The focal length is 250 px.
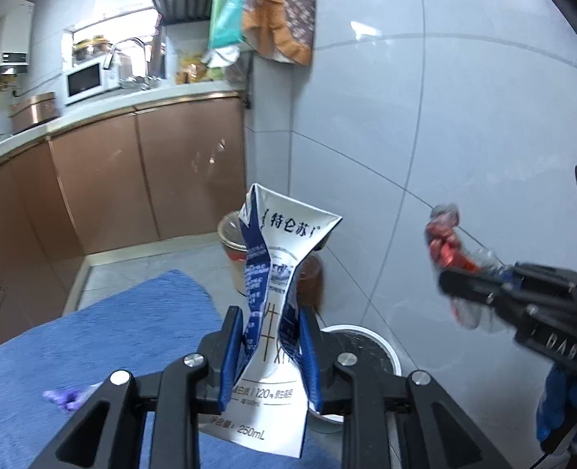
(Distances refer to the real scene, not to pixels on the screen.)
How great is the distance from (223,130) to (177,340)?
905 millimetres

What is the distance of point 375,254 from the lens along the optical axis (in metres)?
0.56

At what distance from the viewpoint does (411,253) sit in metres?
0.44

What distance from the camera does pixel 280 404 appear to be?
0.08 meters

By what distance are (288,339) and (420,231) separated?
401mm

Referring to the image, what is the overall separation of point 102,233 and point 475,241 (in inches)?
54.11

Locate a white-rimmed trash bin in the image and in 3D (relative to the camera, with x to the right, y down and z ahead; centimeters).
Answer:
[376, 344], at (22.0, 26.5, 54.3)

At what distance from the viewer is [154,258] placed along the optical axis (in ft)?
3.75

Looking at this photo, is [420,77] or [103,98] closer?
[420,77]

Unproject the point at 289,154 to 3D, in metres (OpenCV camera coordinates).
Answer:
(0.008, -0.316, 0.951)

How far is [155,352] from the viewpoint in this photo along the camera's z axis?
0.27m

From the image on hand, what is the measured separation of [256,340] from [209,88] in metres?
1.02

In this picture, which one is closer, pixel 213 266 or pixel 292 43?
pixel 292 43

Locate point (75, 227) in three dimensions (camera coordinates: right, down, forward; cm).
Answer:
(-103.9, -5.4, 89.2)

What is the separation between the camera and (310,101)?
27.84 inches

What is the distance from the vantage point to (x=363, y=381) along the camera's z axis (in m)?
0.06

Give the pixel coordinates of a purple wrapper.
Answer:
(66, 398)

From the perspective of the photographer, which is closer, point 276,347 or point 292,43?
point 276,347

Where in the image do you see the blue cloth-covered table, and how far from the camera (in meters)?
[113,340], 0.273 meters

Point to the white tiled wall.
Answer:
(437, 137)

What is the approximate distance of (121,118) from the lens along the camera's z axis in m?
0.77
